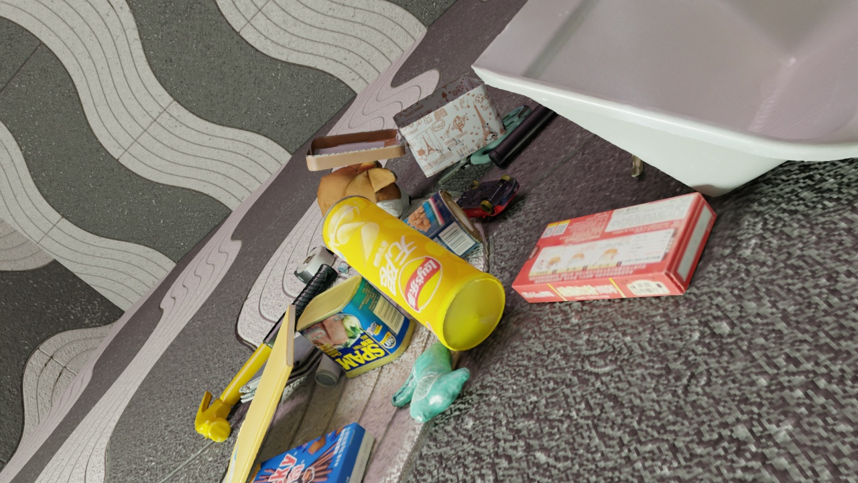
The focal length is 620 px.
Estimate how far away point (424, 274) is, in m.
0.55
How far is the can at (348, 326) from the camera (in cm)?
65.4
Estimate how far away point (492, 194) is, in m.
0.70
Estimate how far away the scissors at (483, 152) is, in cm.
89.7
